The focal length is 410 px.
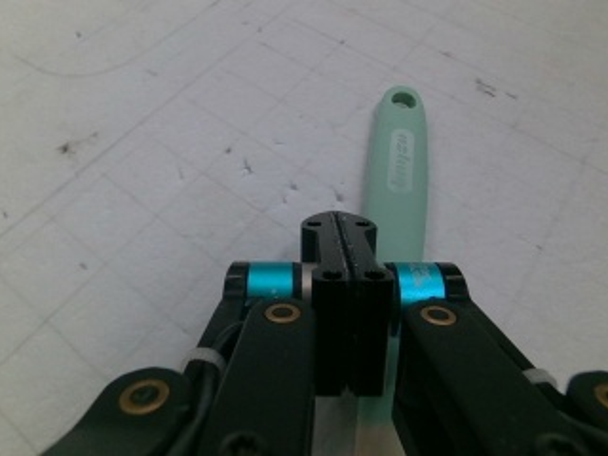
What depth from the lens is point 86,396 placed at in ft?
0.315

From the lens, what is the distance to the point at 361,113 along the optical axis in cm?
14.5

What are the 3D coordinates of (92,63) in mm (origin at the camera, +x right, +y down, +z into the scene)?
(-80, -62, 152)

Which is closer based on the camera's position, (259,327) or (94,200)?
(259,327)

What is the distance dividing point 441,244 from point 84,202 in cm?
10.7

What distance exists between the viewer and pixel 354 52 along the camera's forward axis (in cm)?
16.1

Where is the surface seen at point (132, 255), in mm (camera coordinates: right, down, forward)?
(-48, 8, 114)

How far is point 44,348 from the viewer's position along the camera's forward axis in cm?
10.1

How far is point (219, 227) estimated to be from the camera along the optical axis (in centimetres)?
12.0

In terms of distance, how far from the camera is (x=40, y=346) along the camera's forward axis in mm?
101

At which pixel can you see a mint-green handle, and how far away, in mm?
[394, 171], 126 mm

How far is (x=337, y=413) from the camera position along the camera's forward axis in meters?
0.087

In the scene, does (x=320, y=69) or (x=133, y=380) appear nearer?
(x=133, y=380)

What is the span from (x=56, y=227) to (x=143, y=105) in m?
0.052

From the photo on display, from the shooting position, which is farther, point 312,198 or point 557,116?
point 557,116

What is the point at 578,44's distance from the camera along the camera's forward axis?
16.8 cm

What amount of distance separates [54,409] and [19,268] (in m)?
0.041

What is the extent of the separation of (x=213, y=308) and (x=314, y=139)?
0.065 m
